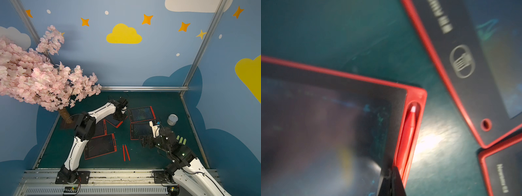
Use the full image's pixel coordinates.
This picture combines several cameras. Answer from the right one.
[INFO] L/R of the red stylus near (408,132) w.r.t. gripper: Right.
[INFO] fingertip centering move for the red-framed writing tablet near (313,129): Left 6.0 cm / up 3.5 cm.
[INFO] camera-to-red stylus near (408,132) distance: 8.6 cm.
